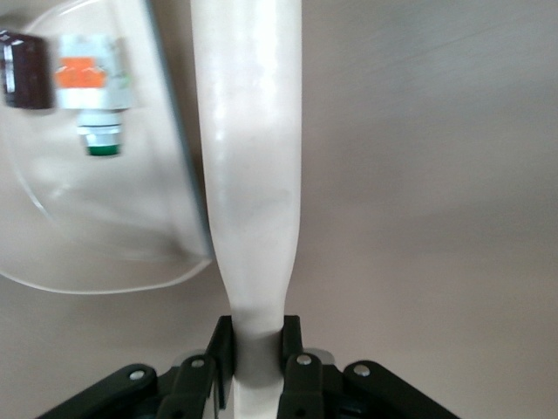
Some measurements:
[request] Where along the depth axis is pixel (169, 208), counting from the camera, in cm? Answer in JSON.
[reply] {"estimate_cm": 28.1}
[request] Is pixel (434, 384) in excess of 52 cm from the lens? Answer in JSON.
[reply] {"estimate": false}
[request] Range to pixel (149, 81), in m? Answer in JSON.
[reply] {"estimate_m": 0.248}
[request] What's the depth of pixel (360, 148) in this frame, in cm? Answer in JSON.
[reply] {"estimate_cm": 26.5}
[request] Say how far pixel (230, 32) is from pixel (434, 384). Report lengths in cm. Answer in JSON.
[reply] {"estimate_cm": 34.8}
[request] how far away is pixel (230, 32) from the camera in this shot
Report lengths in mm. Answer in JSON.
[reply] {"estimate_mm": 129}
